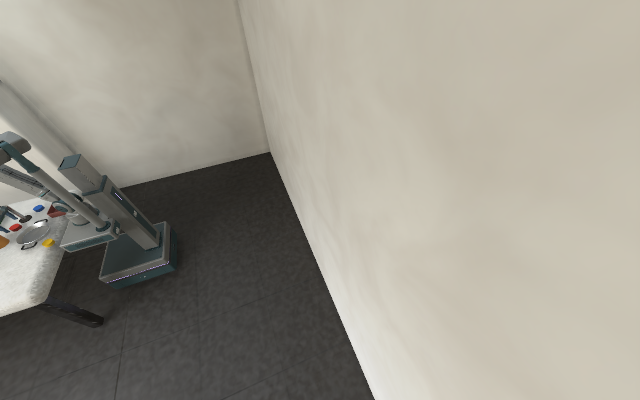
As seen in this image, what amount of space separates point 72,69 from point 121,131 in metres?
0.614

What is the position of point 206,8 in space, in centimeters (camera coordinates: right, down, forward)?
(-100.6, -169.7, 207.0)

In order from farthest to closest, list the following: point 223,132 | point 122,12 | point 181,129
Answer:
1. point 223,132
2. point 181,129
3. point 122,12

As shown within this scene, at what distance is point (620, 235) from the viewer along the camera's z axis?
0.228 metres

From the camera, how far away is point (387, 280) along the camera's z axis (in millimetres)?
787

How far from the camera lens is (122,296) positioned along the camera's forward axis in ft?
6.632

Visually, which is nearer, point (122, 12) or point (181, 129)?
point (122, 12)

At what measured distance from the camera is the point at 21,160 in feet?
3.856

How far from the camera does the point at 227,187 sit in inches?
113.58

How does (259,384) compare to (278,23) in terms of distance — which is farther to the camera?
(259,384)

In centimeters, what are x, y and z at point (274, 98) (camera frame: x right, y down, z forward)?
(-35.0, -78.1, 179.7)

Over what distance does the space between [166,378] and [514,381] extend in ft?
6.875

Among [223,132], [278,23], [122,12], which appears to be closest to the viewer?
[278,23]

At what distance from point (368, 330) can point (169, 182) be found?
9.608 feet

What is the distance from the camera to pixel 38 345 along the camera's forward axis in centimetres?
178.6

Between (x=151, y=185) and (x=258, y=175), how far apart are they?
4.365 ft

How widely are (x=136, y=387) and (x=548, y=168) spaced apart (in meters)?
2.423

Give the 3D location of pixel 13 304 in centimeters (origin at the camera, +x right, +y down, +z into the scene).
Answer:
(-174.4, 59.5, 133.0)

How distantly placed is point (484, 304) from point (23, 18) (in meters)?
3.221

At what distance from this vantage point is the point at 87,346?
5.826ft

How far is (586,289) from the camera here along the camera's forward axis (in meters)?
0.267

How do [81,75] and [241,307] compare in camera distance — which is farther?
[81,75]

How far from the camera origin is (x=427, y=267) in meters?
0.548
